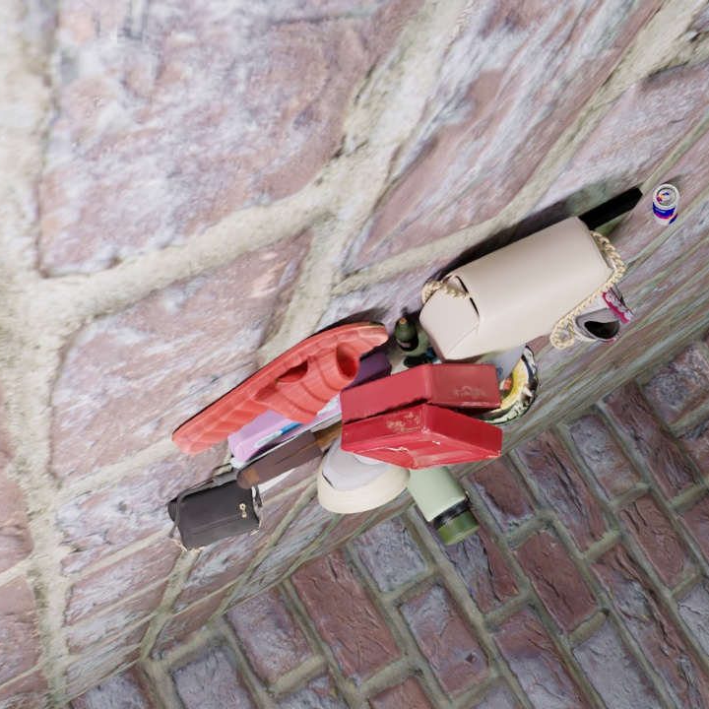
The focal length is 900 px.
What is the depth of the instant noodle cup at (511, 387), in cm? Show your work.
Opposite edges: (531, 349), (481, 419)
Actual size ≈ 12.7 cm
Size in pixels = √((531 - 481)² + (419 - 349)²) = 86 px
Depth = focal length × actual size / size in pixels = 900 × 12.7 / 86 = 132.9 cm
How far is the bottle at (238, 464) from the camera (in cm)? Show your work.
Opposite edges: (213, 477), (282, 444)
Actual size ≈ 10.0 cm
Size in pixels = √((282 - 213)² + (477 - 444)²) = 76 px
Depth = focal length × actual size / size in pixels = 900 × 10.0 / 76 = 118.4 cm
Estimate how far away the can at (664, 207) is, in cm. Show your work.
Opposite edges: (667, 183), (662, 225)
Actual size ≈ 5.5 cm
Size in pixels = √((667 - 662)² + (225 - 183)²) = 42 px
Depth = focal length × actual size / size in pixels = 900 × 5.5 / 42 = 117.9 cm
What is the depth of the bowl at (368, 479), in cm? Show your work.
Opposite edges: (316, 480), (408, 480)
Actual size ≈ 14.4 cm
Size in pixels = 408 - 316 = 92 px
Depth = focal length × actual size / size in pixels = 900 × 14.4 / 92 = 140.9 cm
